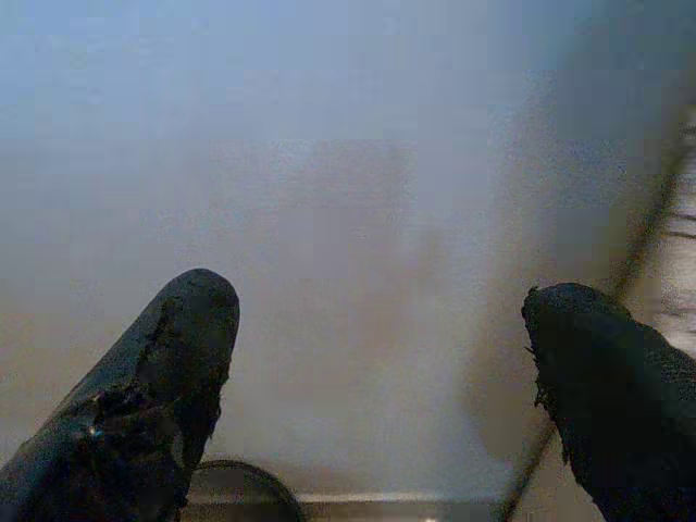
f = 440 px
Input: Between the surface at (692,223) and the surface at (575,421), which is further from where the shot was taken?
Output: the surface at (692,223)
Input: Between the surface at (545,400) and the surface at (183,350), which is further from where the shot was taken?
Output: the surface at (545,400)
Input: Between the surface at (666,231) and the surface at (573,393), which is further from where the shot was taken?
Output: the surface at (666,231)
